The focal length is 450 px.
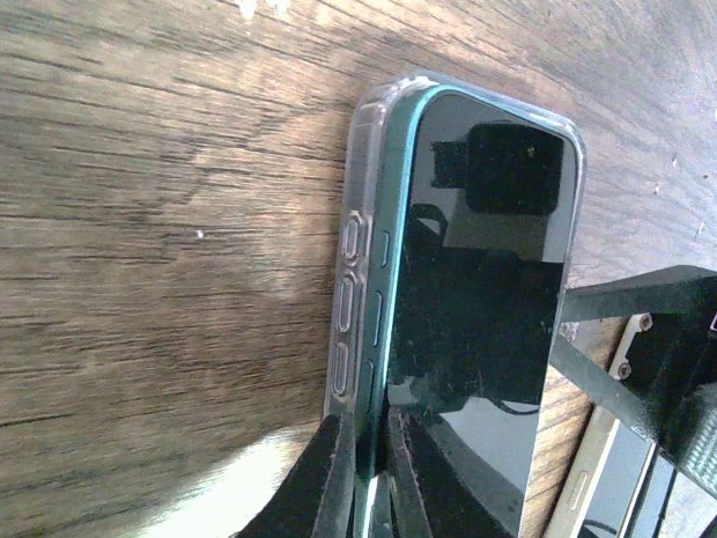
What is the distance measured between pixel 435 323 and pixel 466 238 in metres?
0.020

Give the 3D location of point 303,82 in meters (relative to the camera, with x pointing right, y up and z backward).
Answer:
(-0.011, 0.036, -0.088)

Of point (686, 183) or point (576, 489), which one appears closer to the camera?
point (576, 489)

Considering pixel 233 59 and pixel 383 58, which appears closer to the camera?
pixel 233 59

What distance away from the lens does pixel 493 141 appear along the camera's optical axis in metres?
0.099

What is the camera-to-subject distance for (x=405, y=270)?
0.090 metres

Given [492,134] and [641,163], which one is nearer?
[492,134]

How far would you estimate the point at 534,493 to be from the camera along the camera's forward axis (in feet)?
0.616

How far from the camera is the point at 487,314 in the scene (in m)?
0.109

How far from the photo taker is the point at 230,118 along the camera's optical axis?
3.17 inches

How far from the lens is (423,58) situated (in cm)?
10.7

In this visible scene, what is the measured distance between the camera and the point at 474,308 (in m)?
0.105

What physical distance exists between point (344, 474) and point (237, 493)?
0.035 metres

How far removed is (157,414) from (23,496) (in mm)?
21

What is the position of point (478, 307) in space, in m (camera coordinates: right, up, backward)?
(0.028, -0.009, -0.106)

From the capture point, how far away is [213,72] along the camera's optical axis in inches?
3.04

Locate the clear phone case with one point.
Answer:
(353, 225)
